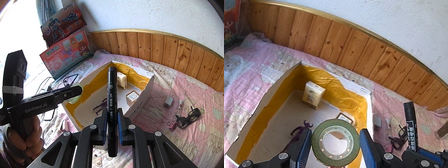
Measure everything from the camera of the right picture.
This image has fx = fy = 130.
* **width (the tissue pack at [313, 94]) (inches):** 2.2
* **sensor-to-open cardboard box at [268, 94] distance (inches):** 9.3
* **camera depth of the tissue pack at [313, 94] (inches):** 14.2
